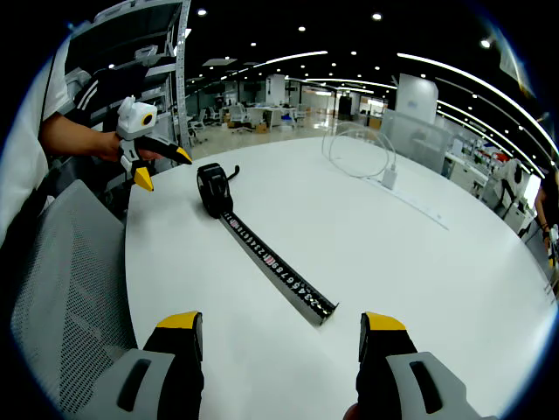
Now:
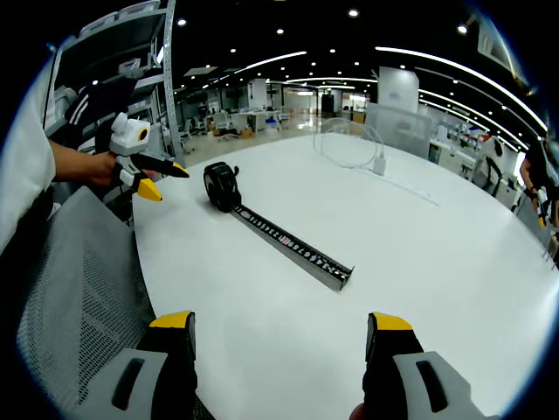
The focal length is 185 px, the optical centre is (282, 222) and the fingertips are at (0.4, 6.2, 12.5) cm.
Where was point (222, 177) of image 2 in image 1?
[213, 181]
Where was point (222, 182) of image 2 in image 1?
[212, 186]
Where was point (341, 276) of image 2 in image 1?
[323, 311]
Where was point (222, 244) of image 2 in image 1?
[205, 253]
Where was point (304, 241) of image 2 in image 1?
[289, 264]
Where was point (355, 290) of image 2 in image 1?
[339, 326]
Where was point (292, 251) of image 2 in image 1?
[274, 274]
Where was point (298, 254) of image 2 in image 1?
[280, 278]
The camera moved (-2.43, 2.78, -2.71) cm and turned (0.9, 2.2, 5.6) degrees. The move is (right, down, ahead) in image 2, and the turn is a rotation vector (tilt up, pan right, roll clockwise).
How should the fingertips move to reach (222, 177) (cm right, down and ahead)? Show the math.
In image 1: (213, 181)
Lens distortion: small
Corrected for the turn = (213, 181) rotated by (-0.9, -2.2, -5.6) degrees = (201, 191)
Shift in x = 201 - 222 = -21 px
Pixels from centre = 201 - 282 = -81 px
Depth = (focal length * move right - pixels from centre * move ahead) / shift = (185 * (-2.43) - (-81) * (-2.71)) / (-21) = (-449.55 - 219.51) / (-21) = -669.06 / (-21) = 31.9 cm
Right of the camera: about -11.0 cm
Down from the camera: about -8.3 cm
Offset = (right, down, depth) - fingertips = (-11.0, -8.3, 31.9) - (0.4, 6.2, 12.5) = (-11.4, -14.5, 19.4) cm
Would the fingertips close on that exact spot? no
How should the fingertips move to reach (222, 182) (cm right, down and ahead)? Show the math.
In image 1: (212, 186)
Lens distortion: small
Corrected for the turn = (212, 186) rotated by (-0.9, -2.2, -5.6) degrees = (201, 196)
Shift in x = 201 - 222 = -21 px
Pixels from centre = 201 - 282 = -81 px
Depth = (focal length * move right - pixels from centre * move ahead) / shift = (185 * (-2.43) - (-81) * (-2.71)) / (-21) = (-449.55 - 219.51) / (-21) = -669.06 / (-21) = 31.9 cm
Right of the camera: about -11.0 cm
Down from the camera: about -7.3 cm
Offset = (right, down, depth) - fingertips = (-11.0, -7.3, 31.9) - (0.4, 6.2, 12.5) = (-11.4, -13.5, 19.4) cm
Would the fingertips close on that exact spot? no
